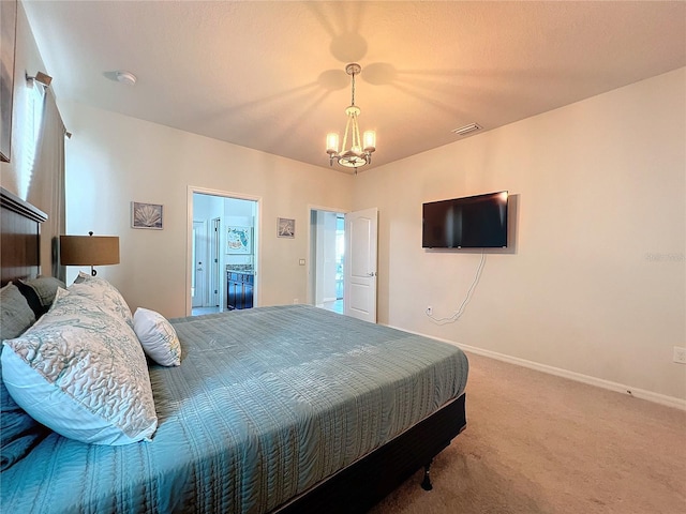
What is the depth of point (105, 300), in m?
1.48
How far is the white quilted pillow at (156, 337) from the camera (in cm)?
133.6
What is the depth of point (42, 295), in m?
1.29
